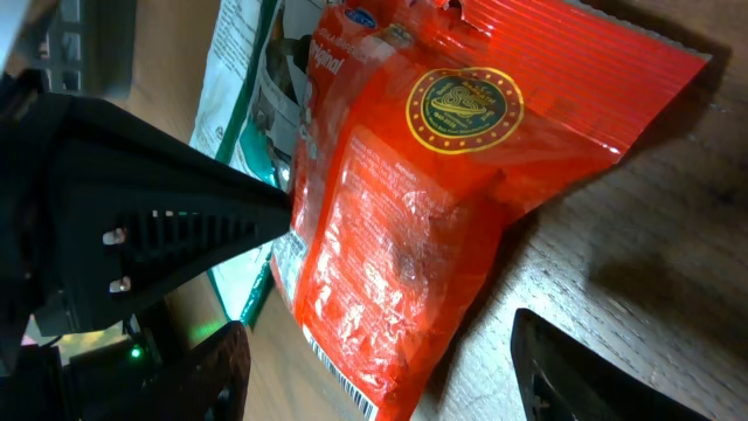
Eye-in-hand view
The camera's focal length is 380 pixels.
**Where is the packet @ (479,103) left-right relative to the gripper fingers, and how far? A rough figure will do.**
3 cm to the right.

